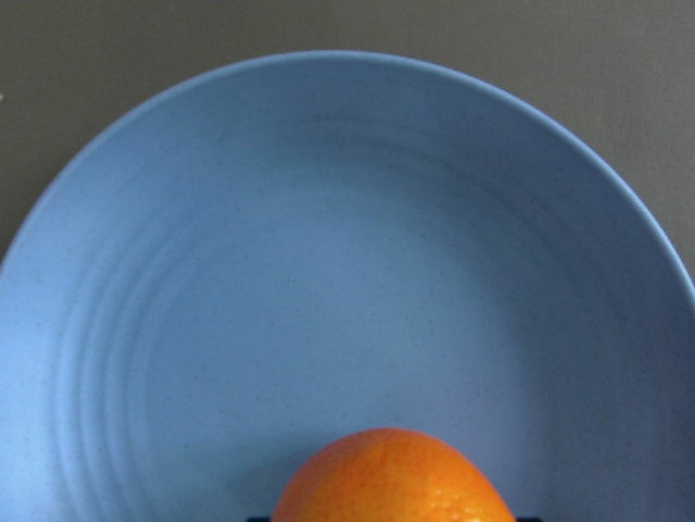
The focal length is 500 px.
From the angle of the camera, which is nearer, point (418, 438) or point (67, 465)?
point (418, 438)

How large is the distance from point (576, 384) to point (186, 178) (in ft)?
0.468

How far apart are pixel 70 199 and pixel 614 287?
0.556 ft

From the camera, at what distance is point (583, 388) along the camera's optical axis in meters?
0.159

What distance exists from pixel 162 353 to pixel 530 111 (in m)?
0.144

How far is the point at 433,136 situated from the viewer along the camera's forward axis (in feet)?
0.522

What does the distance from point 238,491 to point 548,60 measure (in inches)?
7.15

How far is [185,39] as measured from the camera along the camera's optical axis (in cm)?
18.3

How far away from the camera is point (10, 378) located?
16.3 centimetres

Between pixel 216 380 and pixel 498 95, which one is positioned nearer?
pixel 498 95

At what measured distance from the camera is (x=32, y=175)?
0.189 meters

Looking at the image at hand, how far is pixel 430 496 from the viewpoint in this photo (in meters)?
0.114

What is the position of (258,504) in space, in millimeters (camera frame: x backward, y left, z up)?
(-175, 31, -85)

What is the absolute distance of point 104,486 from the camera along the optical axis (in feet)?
0.567

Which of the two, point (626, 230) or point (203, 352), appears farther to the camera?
point (203, 352)

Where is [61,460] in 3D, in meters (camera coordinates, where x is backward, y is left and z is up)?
(-0.170, 0.098, -0.068)

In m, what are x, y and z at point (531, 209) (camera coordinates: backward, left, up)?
(-0.158, -0.057, 0.016)

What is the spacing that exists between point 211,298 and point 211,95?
0.068m

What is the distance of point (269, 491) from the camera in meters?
0.174

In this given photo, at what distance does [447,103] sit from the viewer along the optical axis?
152mm

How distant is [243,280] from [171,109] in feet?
0.197
